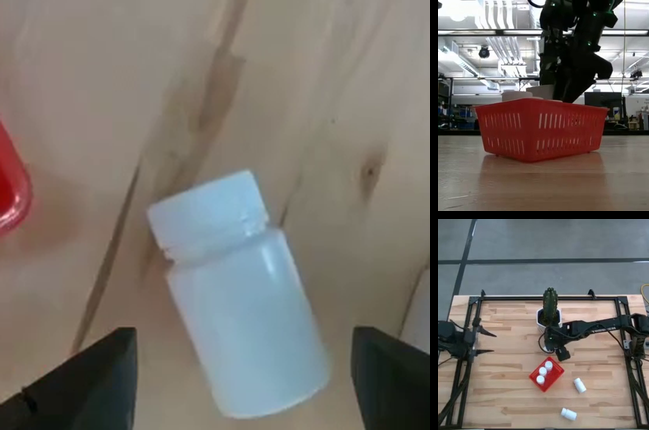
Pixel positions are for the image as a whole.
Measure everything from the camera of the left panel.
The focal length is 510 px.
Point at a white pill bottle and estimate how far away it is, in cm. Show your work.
Pixel: (240, 317)
Endpoints: (198, 186), (282, 410)
Size in pixels = √((282 − 198)² + (410 − 186)²) = 239 px
Physical size ≈ 7.0 cm
Distance from the camera = focal length × physical size / size in pixels = 510 × 7.0 / 239 = 14.9 cm
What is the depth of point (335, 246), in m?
0.19
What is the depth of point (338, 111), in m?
0.19
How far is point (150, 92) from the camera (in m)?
0.18
